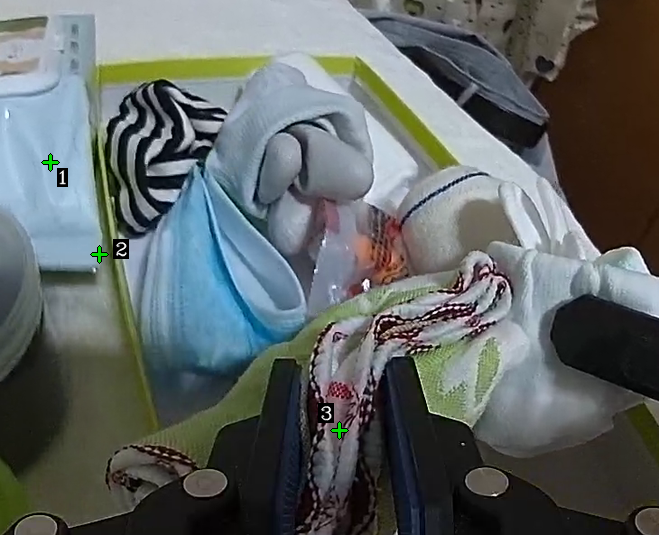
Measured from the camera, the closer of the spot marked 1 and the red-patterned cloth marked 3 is the red-patterned cloth marked 3.
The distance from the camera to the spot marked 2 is 6.9 inches.
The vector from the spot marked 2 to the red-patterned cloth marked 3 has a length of 4.3 inches.
